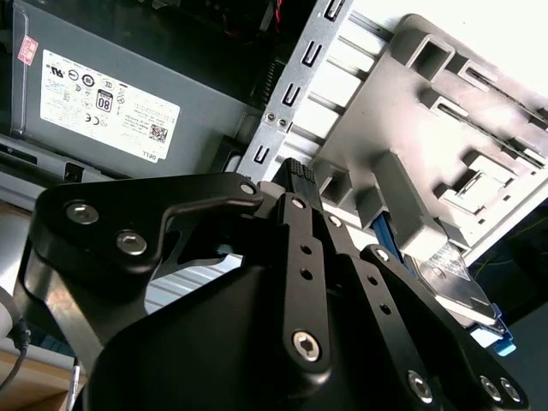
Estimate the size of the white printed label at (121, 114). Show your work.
Actual span ≈ 7.7 cm
Edges: (42, 83), (172, 135)
Span in the image = √((172 - 42)² + (135 - 83)²) = 140 px
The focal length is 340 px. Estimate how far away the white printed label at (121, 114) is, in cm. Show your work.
Distance = focal length · actual span / span in the image = 340 · 7.7 / 140 = 18.7 cm
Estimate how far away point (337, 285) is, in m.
0.102
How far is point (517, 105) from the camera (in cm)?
33.5
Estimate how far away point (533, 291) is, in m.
1.623
